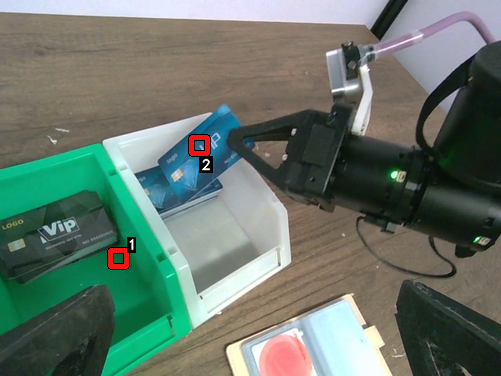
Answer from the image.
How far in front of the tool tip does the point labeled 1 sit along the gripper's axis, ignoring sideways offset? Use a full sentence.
The gripper's remaining advance to be level with the point labeled 1 is 6.8 inches.
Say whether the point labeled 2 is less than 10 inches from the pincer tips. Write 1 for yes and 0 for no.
1
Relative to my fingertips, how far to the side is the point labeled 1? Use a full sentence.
The lateral shift required before the jaws line up with the point labeled 1 is 5.3 inches to the left.
